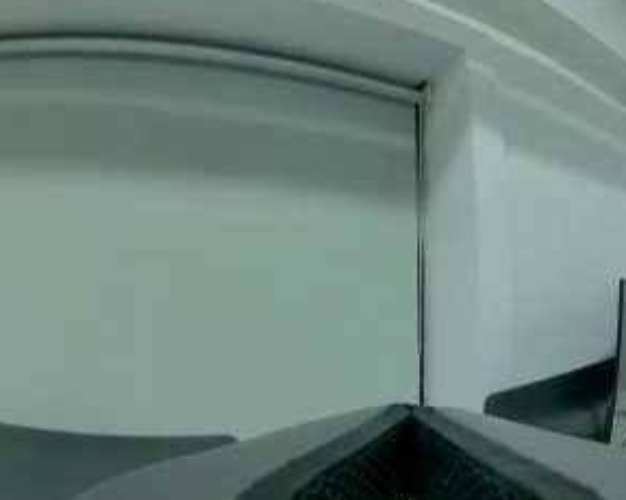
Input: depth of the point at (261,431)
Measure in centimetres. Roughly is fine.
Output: about 70 cm
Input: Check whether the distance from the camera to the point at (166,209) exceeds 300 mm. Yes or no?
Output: yes
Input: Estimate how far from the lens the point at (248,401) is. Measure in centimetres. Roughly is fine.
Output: about 71 cm
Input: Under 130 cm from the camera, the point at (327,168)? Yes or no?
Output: yes
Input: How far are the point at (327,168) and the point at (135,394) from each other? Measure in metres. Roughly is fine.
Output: about 0.67 m
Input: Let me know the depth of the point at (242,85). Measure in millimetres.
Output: about 796 mm
